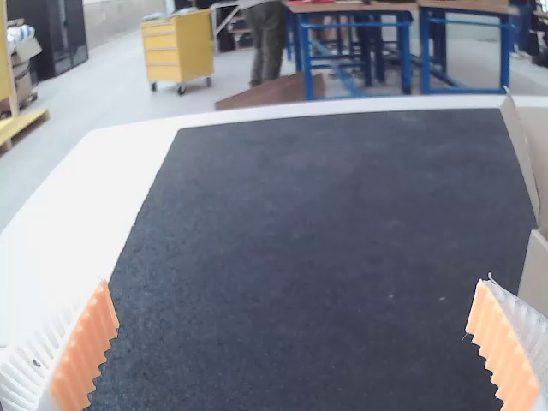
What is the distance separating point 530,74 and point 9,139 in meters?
5.615

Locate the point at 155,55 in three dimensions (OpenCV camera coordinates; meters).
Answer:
(-1.388, -1.574, 4.268)

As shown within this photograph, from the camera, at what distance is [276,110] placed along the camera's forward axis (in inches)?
39.46

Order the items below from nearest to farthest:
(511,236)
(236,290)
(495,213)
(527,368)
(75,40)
(527,368)
(236,290)
(511,236)
(495,213)
(75,40)

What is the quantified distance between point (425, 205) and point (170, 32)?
4.060 metres

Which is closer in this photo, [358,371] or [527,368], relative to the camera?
[527,368]

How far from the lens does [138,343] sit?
384 millimetres

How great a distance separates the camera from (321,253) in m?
0.498

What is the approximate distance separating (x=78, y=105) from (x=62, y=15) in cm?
251.0

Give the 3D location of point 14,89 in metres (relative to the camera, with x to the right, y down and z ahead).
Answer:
(-2.952, -1.306, 3.930)

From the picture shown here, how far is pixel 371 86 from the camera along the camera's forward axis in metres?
3.929

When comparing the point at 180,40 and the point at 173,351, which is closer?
the point at 173,351

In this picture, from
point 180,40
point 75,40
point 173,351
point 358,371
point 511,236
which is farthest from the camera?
point 75,40

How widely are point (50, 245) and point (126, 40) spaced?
7755 mm

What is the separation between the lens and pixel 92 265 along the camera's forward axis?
1.646ft

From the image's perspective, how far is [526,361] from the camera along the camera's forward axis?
0.090 meters

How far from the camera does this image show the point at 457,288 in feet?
1.396

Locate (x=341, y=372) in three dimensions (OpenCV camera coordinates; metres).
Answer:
(0.035, 0.122, 0.345)

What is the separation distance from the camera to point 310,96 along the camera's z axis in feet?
9.722

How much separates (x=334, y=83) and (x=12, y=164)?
8.821 ft

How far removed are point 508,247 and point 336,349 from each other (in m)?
0.242

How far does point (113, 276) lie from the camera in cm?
48.0

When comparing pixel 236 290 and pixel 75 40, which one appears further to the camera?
pixel 75 40
